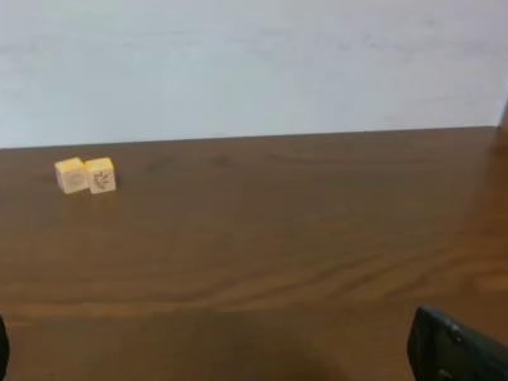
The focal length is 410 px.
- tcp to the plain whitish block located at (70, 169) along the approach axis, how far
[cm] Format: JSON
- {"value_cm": 35.7}
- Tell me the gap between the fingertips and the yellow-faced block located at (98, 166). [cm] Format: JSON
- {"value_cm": 39.1}
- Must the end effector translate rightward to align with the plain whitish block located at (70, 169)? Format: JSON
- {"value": false}
